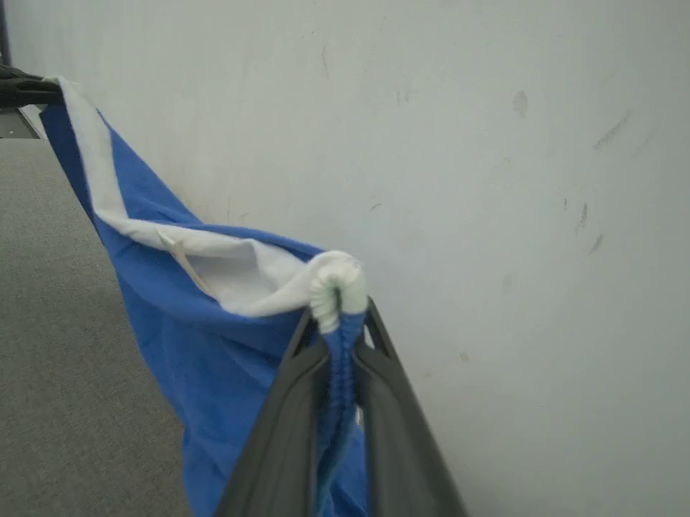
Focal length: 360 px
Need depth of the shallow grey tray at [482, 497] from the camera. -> Not in this picture.
Report the depth value at point [566, 87]. -> Around 22 cm.
In the actual world, point [589, 381] is how far from the wall at [530, 180]? -> Around 16 cm.
